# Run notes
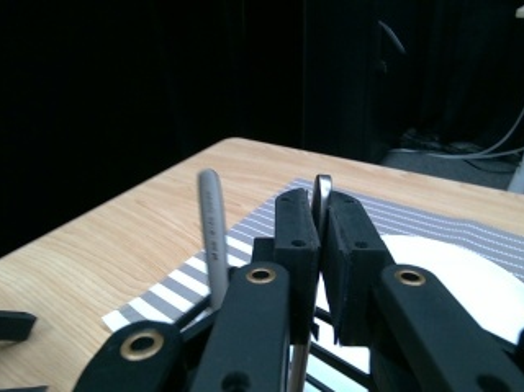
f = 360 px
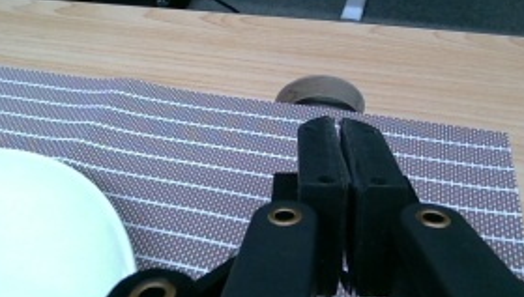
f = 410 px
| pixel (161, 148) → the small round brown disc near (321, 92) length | 9.3 cm. |
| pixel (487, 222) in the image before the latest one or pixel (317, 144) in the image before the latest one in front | Pixel (487, 222) in the image before the latest one. |
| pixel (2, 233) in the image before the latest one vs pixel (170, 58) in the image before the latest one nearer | Pixel (2, 233) in the image before the latest one. |
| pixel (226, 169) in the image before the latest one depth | 55.7 cm. |
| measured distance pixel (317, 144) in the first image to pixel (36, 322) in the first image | 137.9 cm. |
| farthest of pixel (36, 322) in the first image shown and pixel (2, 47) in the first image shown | Pixel (2, 47) in the first image shown. |
